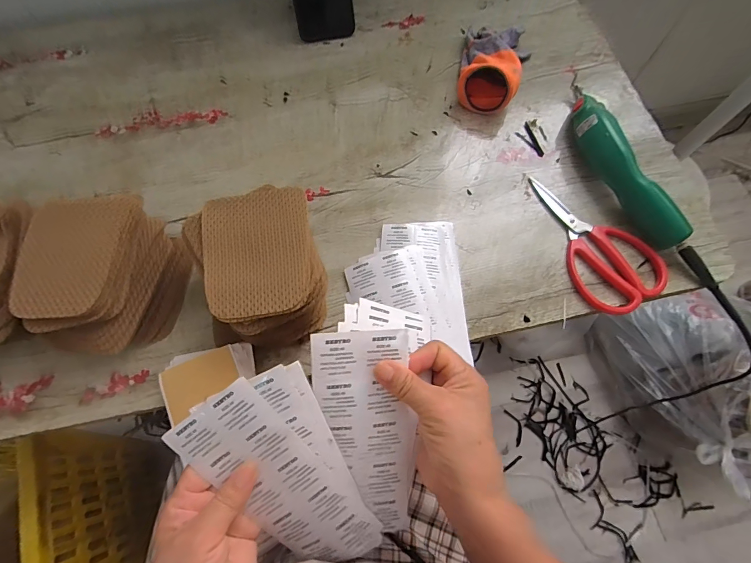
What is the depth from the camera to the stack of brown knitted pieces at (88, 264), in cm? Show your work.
Edge pixels: (13, 273), (190, 273)
Physical span parallel to the image plane ~ 17.8 cm
Span in pixels = 190 - 13 = 177 px
Focal length ~ 380 px
Depth = focal length * physical span / span in pixels = 380 * 17.8 / 177 = 38.2 cm
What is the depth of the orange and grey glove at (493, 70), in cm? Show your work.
Edge pixels: (484, 27), (485, 114)
Physical span parallel to the image plane ~ 11.8 cm
Span in pixels = sqrt((485 - 484)**2 + (114 - 27)**2) = 87 px
Depth = focal length * physical span / span in pixels = 380 * 11.8 / 87 = 51.5 cm
